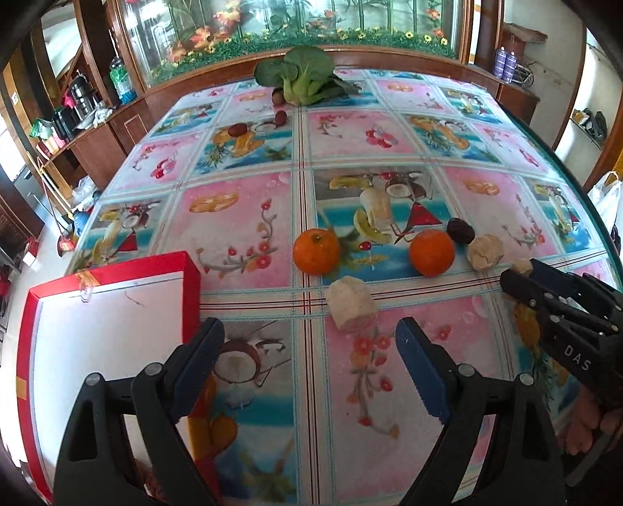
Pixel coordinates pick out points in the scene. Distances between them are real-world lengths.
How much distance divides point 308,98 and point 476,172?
26.0cm

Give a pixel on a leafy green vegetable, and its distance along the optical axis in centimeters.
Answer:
[308, 74], 28.1 centimeters

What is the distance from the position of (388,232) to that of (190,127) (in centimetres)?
36.0

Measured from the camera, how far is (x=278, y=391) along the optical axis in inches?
4.94

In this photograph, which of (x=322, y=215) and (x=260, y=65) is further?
(x=260, y=65)

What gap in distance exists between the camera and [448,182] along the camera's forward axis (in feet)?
0.688

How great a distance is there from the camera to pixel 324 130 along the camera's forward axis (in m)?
0.274

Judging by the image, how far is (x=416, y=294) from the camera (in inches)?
5.99

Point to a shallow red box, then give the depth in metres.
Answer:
[109,269], 0.146 metres

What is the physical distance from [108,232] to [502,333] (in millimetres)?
394

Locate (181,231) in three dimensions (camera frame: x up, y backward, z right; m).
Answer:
(0.024, -0.202, -0.120)

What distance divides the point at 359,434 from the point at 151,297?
0.176 m

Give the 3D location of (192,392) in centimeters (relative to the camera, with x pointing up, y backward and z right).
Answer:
(-4.9, -6.9, -4.2)

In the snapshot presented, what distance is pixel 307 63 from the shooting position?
0.889 feet

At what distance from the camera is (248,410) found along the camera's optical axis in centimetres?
11.9

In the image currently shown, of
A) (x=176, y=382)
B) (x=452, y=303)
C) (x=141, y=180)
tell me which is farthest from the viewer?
(x=141, y=180)

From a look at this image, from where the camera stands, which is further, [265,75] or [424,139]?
[265,75]

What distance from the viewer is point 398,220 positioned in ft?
0.615

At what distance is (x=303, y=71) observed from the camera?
278mm
